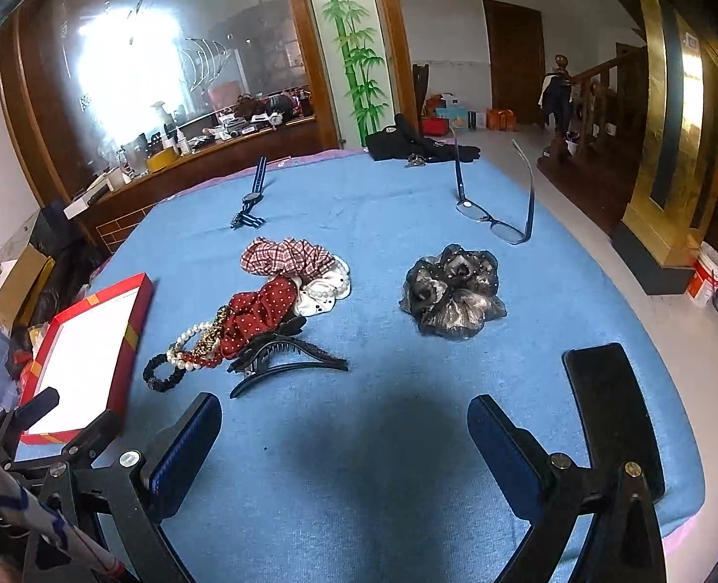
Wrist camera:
1. is the spot at pixel x=353, y=294 further away than 18 cm from cam
Yep
2. depth from camera for the spot at pixel x=142, y=343
Tell me briefly.
31.2 cm, roughly.
3. How far does the camera sit from the spot at pixel x=348, y=92? Tell me briefly.
It's about 84.3 cm away.
4. The spot at pixel x=487, y=387 closer than the spot at pixel x=384, y=285?
Yep
5. Taking depth into account, what's the distance between the spot at pixel x=384, y=285 and the spot at pixel x=487, y=387? Tell me briefly.
Around 15.7 cm, point to point.
